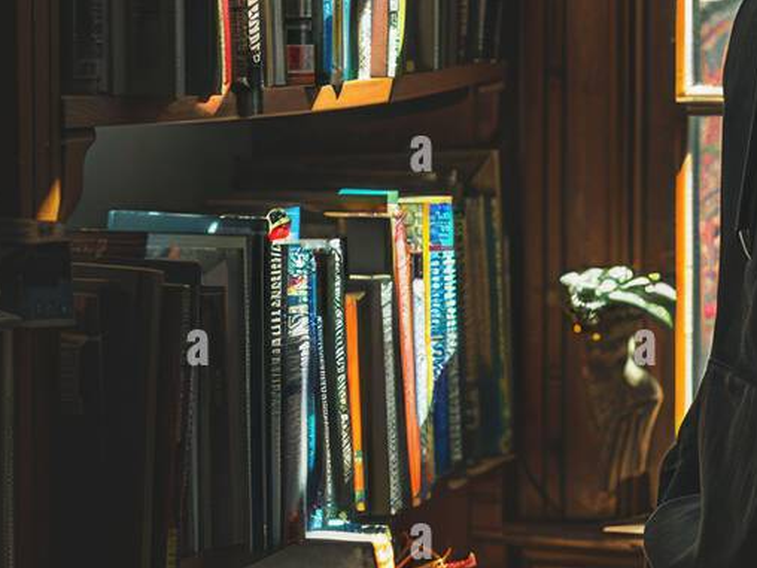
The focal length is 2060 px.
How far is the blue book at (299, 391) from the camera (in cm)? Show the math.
Edge pixels: (298, 241), (298, 542)
Physical span ≈ 29.6 cm
Span in the image = 542 - 241 = 301 px
Depth = focal length · physical span / span in the image = 2060 · 29.6 / 301 = 202.6 cm
